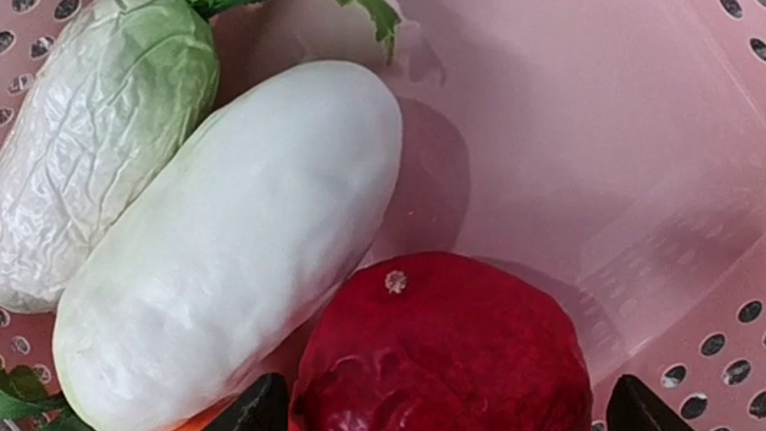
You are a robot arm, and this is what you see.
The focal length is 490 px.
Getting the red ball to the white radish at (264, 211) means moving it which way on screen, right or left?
left
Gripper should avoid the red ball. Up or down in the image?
down
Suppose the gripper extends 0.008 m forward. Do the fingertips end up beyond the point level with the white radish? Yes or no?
no
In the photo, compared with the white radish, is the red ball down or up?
down
